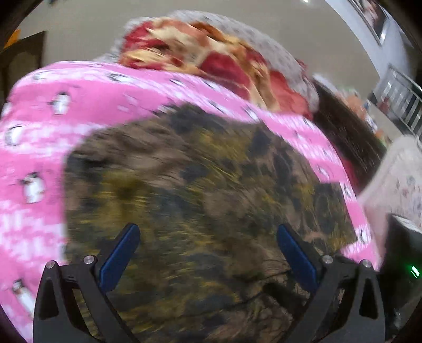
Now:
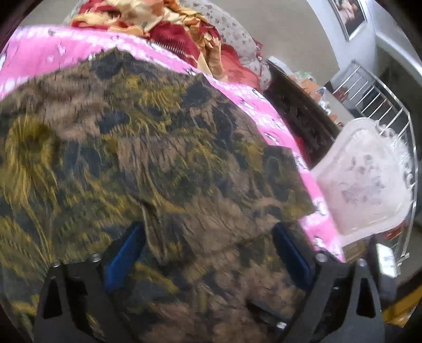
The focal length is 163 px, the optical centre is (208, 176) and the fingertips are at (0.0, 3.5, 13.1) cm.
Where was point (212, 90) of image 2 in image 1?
[271, 135]
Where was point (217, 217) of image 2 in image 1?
[275, 250]
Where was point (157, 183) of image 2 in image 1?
[232, 226]
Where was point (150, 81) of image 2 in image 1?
[221, 135]
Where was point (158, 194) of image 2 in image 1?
[234, 234]
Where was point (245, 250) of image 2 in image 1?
[291, 275]
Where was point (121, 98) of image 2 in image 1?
[198, 152]
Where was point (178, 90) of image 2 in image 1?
[244, 142]
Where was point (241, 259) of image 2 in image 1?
[288, 282]
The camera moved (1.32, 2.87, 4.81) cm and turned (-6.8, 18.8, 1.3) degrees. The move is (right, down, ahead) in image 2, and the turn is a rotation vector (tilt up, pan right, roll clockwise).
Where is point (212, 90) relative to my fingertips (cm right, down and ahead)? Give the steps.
Same point in image 1: (271, 135)
Lens distortion: too large to triangulate
Depth ≈ 22.9 cm
Right of the camera ≈ 0.6 cm
Down from the camera ≈ -13.6 cm
Offset = (right, down, depth) - fingertips = (0.6, -13.6, 22.9) - (0.0, 3.5, 13.1) = (0.6, -17.1, 9.8) cm
Would the fingertips close on that exact spot? no
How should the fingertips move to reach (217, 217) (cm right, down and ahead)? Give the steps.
Same point in image 1: (275, 250)
Lens distortion: too large to triangulate
Depth ≈ 15.9 cm
Right of the camera = (x - centre x) · depth / focal length = (217 - 208) · 15.9 / 163 = 0.9 cm
Down from the camera = (y - centre y) · depth / focal length = (217 - 176) · 15.9 / 163 = 4.0 cm
Offset = (right, down, depth) - fingertips = (0.9, 4.0, 15.9) - (0.0, 3.5, 13.1) = (0.9, 0.5, 2.8) cm
Would the fingertips close on that exact spot? no
